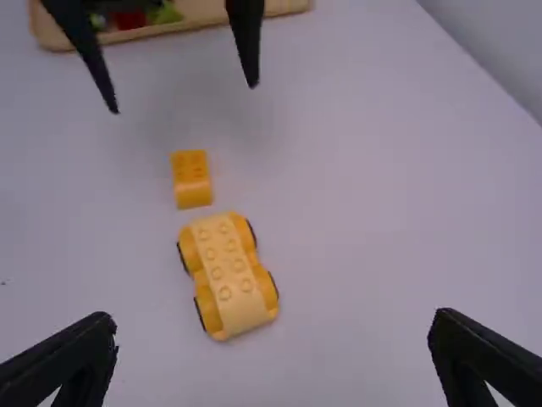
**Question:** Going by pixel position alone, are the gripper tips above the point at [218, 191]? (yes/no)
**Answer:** No

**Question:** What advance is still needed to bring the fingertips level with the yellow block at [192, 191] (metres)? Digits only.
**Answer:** 0.202

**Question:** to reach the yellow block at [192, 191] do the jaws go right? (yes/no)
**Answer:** No

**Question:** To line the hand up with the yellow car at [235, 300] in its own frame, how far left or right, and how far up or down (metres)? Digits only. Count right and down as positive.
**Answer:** [-0.026, 0.085]

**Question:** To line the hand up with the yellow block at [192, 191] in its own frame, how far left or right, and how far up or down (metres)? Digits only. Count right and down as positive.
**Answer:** [-0.072, 0.043]

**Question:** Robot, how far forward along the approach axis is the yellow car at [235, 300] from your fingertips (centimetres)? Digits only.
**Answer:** 10.8

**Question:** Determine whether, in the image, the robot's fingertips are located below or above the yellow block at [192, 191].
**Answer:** Below

